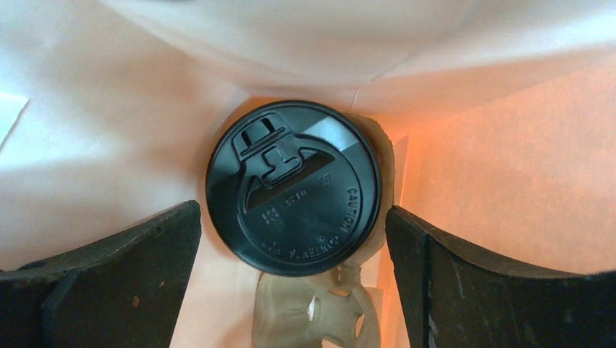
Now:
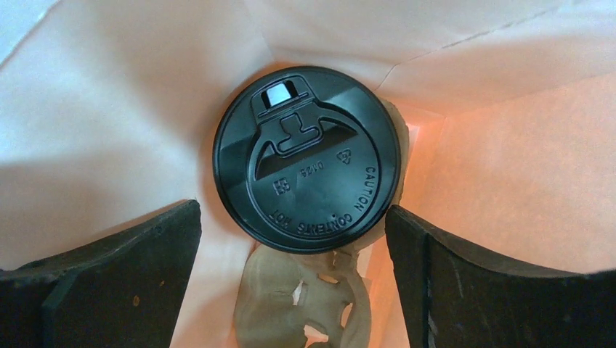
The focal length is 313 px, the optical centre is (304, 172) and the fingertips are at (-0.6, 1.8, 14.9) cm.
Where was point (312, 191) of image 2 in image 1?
[299, 217]
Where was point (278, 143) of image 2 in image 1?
[263, 176]
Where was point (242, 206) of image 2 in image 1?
[236, 238]
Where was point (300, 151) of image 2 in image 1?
[284, 181]
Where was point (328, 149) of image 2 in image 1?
[309, 176]
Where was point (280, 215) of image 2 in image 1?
[272, 243]
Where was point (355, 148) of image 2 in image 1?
[335, 172]
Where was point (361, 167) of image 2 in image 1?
[343, 189]
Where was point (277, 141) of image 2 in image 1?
[262, 174]
